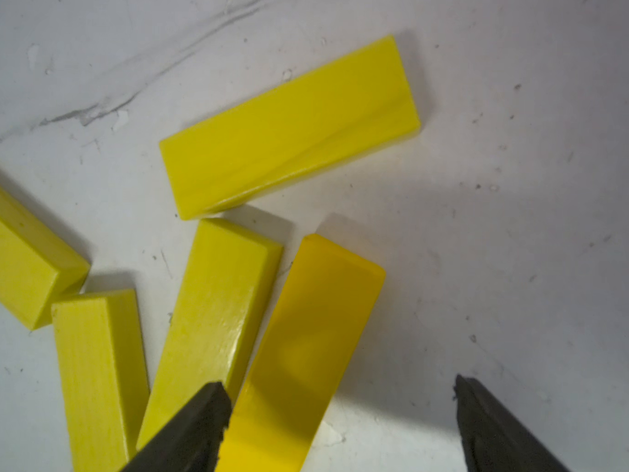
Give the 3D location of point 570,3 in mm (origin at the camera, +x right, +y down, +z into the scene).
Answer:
(82, -70, 90)

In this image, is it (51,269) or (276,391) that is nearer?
(276,391)

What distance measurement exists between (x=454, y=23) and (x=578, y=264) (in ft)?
0.28

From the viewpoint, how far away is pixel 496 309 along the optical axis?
0.10 m

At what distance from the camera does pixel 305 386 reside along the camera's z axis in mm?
107

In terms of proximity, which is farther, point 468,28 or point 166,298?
point 166,298

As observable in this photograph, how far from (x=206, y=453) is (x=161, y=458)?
0.075 feet

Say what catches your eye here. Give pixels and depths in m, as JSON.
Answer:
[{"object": "pale yellow block", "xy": [212, 315], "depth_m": 0.119}, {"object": "deeper yellow block", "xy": [308, 333], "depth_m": 0.106}]

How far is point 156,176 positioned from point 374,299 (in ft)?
0.34

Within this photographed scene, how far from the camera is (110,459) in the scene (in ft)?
0.45

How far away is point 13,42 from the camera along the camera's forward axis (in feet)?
0.50

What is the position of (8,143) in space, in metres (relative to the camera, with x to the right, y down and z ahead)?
(-0.144, -0.041, 0.157)

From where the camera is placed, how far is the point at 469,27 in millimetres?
99

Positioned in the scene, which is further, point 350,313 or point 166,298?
point 166,298

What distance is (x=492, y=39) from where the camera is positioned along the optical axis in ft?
0.32

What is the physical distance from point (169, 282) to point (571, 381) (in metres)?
0.15

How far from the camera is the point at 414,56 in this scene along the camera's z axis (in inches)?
4.11

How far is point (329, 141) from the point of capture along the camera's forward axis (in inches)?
4.02
